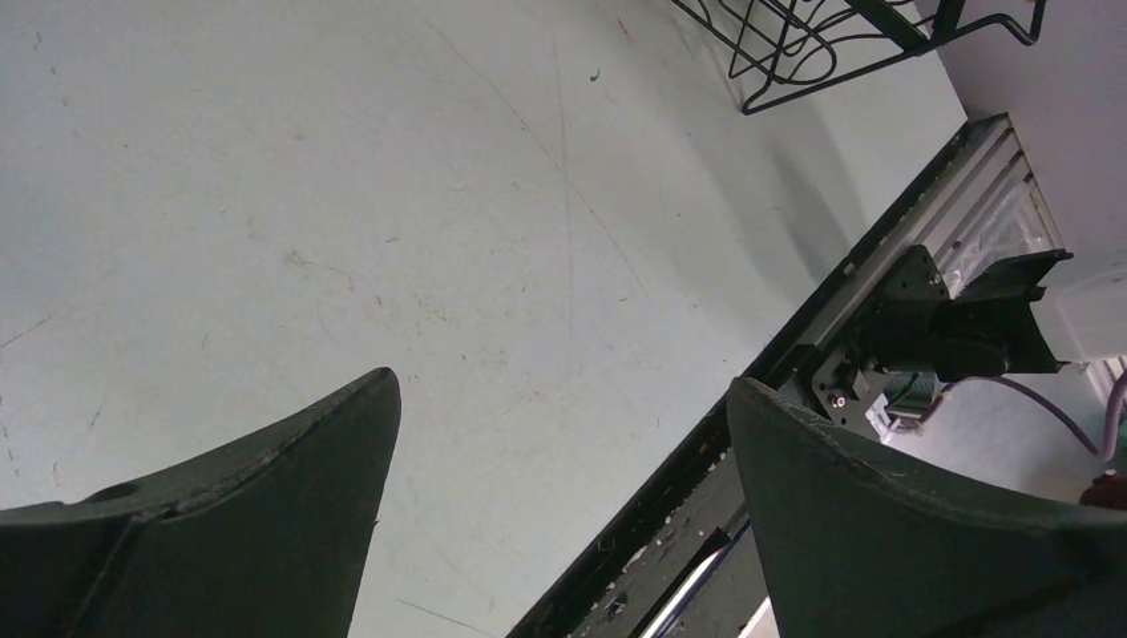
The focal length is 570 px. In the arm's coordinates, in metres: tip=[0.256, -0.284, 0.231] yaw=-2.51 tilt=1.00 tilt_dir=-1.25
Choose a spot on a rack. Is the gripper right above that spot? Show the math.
Rack: pixel (784, 36)
Spot straight below the gripper: (412, 366)
Error right in the image: about 0.289 m
Error up in the image: about 0.259 m
Image right, in the arm's axes = (cos(yaw), sin(yaw)) = (cos(-2.51), sin(-2.51)) = (-0.807, -0.590)
Image up, in the arm's axes = (-sin(yaw), cos(yaw)) = (0.590, -0.807)
Move = error right * image right + error up * image up = 0.289 * (-0.807, -0.590) + 0.259 * (0.590, -0.807) = (-0.080, -0.380) m
Target = tip + move = (0.256, -0.284) + (-0.080, -0.380) = (0.176, -0.664) m
Length of the move = sqrt((-0.080)^2 + (-0.380)^2) = 0.388 m
Lined up (within 0.02 m)? 0.388 >= 0.02, so no
